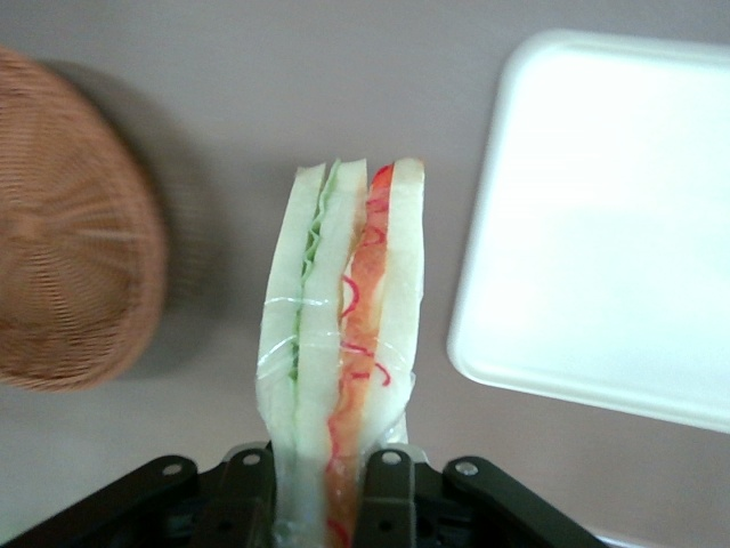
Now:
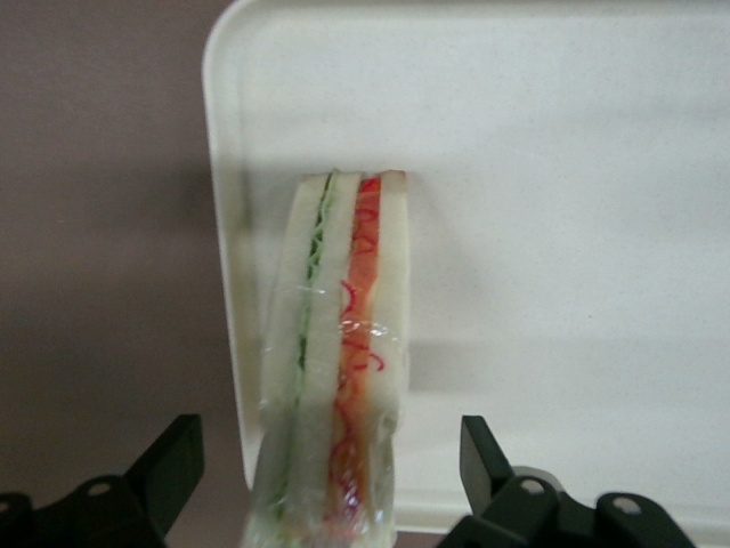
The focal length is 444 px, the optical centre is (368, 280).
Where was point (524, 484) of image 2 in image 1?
on the gripper
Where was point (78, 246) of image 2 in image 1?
hidden
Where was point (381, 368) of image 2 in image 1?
moved
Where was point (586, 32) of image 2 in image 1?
out of view
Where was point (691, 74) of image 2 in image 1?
out of view
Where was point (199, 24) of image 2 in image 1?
[507, 45]
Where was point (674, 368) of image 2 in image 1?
out of view
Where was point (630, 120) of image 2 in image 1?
out of view
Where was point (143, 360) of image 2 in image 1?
hidden
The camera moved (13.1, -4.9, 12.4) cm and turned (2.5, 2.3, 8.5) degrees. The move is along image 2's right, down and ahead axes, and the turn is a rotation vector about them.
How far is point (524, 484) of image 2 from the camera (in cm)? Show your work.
In image 1: it moves with the camera, so can't triangulate
Depth by eye ≈ 10.6 cm
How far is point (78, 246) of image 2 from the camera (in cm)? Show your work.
In image 1: hidden, so can't triangulate
Depth by eye ≈ 22.4 cm
